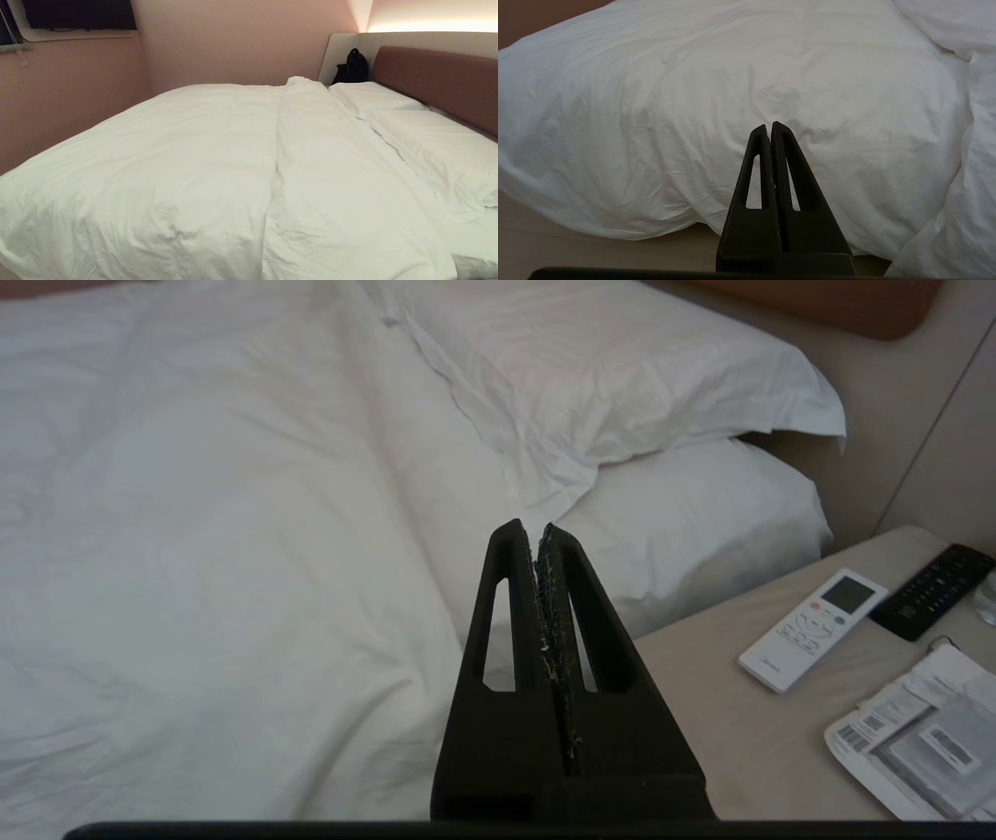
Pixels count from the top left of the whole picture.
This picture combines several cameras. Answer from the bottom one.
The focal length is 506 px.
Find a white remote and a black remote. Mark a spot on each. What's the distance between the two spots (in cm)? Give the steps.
White remote: at (814, 627), depth ~ 52.7 cm
Black remote: at (930, 589), depth ~ 55.5 cm
Difference in the image plane ~ 15.3 cm
Depth difference = 55.5 - 52.7 = 2.8 cm
Distance = sqrt(difference in the image plane**2 + depth difference**2) = sqrt(15.3**2 + 2.8**2) = 15.6 cm
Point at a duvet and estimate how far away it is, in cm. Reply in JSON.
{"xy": [195, 537], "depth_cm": 46.5}
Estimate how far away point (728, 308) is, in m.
0.777
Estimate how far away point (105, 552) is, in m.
0.456
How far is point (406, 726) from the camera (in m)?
0.408
